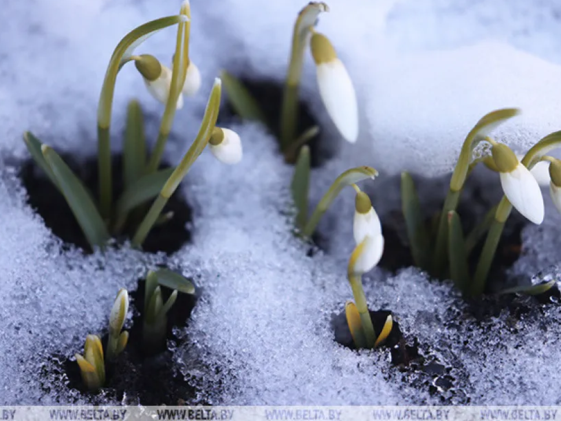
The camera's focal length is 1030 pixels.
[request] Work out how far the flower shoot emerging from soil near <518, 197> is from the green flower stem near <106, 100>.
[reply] ~9.8 cm
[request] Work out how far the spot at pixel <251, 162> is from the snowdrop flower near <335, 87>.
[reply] ~5.4 cm
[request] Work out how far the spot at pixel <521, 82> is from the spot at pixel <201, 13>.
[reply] ~9.6 cm
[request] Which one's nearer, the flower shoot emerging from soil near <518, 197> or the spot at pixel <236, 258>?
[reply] the flower shoot emerging from soil near <518, 197>
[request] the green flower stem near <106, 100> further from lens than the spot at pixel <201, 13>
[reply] no
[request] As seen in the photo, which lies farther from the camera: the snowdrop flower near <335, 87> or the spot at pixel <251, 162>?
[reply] the spot at pixel <251, 162>
